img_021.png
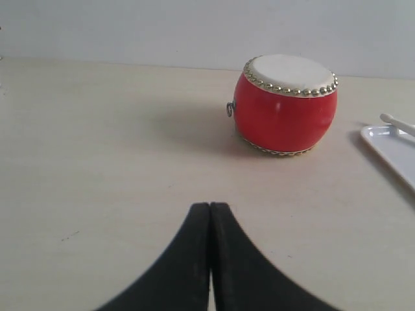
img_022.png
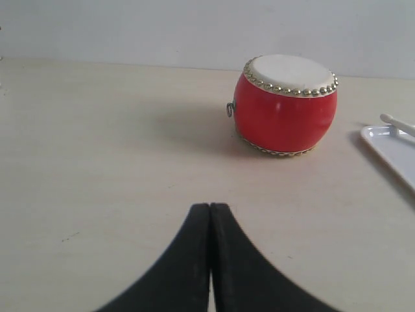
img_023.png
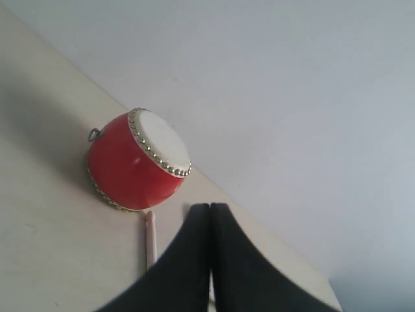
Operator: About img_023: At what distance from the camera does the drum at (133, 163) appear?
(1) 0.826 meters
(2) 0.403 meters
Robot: (2) 0.403 meters
